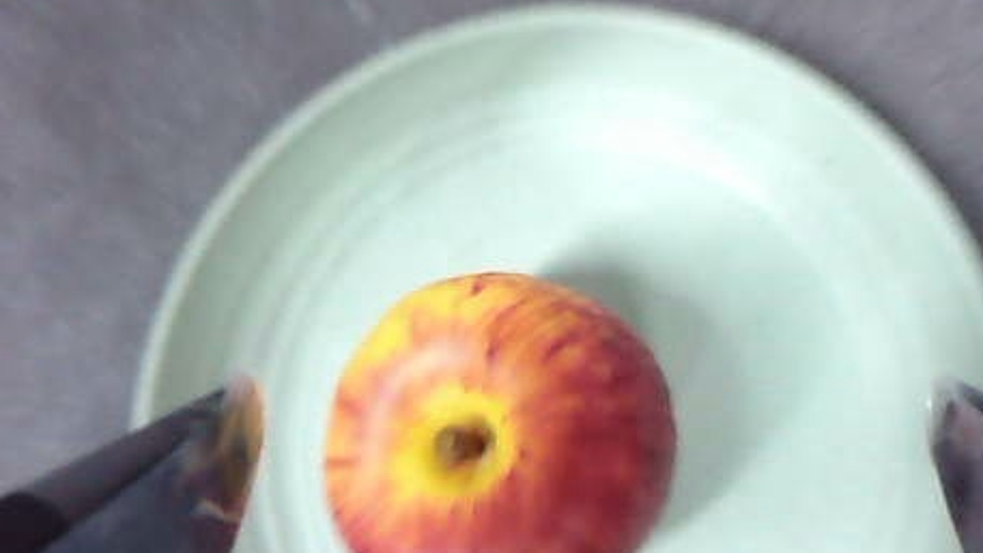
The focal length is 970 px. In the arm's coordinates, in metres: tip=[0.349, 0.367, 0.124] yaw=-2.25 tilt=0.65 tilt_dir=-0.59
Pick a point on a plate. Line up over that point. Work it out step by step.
Plate: at (801, 246)
Spot straight below the gripper: (614, 424)
Offset right in the picture ≈ 0.043 m
Offset up in the picture ≈ 0.047 m
Picture right, in the arm's axes = (cos(yaw), sin(yaw)) = (cos(-2.25), sin(-2.25)) = (-0.628, -0.778)
Picture up, in the arm's axes = (-sin(yaw), cos(yaw)) = (0.778, -0.628)
Move = offset right * picture right + offset up * picture up = 0.043 * (-0.628, -0.778) + 0.047 * (0.778, -0.628) = (0.010, -0.063) m
New position = tip + move = (0.349, 0.367) + (0.010, -0.063) = (0.359, 0.304) m
Length of the move = sqrt(0.010^2 + (-0.063)^2) = 0.064 m
Lined up already (within 0.02 m)? 0.064 >= 0.02, so no
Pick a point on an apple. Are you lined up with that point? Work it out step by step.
Apple: at (502, 444)
Spot straight below the gripper: (614, 424)
Offset right in the picture ≈ -0.019 m
Offset up in the picture ≈ -0.004 m
Picture right, in the arm's axes = (cos(yaw), sin(yaw)) = (cos(-2.25), sin(-2.25)) = (-0.628, -0.778)
Picture up, in the arm's axes = (-sin(yaw), cos(yaw)) = (0.778, -0.628)
Move = offset right * picture right + offset up * picture up = -0.019 * (-0.628, -0.778) + (-0.004) * (0.778, -0.628) = (0.009, 0.017) m
New position = tip + move = (0.349, 0.367) + (0.009, 0.017) = (0.358, 0.384) m
Length of the move = sqrt(0.009^2 + 0.017^2) = 0.019 m
Lined up (within 0.02 m)? 0.019 < 0.02, so yes
